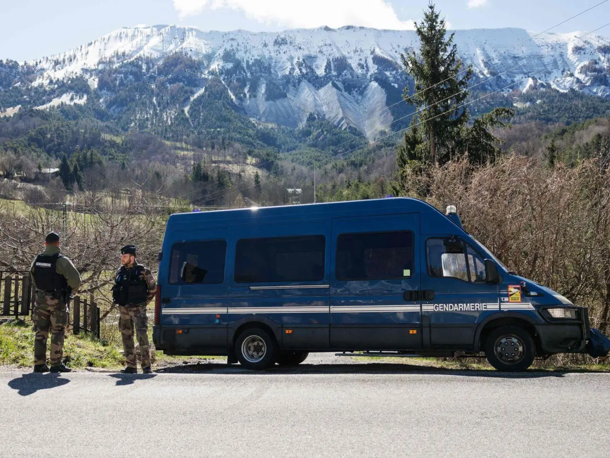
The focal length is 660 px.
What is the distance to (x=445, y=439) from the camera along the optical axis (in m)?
5.52

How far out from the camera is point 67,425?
6057 millimetres

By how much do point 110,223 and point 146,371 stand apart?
1284cm

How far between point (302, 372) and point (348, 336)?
3.18 feet

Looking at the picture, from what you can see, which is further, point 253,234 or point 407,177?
point 407,177

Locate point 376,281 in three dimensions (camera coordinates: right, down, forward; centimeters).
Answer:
(117, 85, 1069)

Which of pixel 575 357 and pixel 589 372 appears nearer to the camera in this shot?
pixel 589 372

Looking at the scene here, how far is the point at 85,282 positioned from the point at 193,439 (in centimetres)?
1718

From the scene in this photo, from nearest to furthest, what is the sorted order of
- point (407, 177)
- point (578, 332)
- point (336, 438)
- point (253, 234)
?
point (336, 438) → point (578, 332) → point (253, 234) → point (407, 177)

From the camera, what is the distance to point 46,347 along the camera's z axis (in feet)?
32.3

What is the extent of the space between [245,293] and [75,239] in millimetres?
12848

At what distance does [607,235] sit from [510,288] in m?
7.02

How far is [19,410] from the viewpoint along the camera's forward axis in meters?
6.71

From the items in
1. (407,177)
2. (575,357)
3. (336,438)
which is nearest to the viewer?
(336,438)

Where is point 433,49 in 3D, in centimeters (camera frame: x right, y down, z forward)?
(698, -978, 3592)

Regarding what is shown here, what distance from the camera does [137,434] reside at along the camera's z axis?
574 cm

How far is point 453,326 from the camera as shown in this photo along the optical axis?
1025 cm

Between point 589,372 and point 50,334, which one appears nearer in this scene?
point 589,372

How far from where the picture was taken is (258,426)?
6.03 metres

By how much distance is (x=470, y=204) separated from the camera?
1701cm

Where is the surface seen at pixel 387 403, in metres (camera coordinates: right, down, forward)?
(0.87, 1.84, 6.97)

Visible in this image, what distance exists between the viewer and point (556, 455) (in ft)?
16.5

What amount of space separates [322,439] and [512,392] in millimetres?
2946
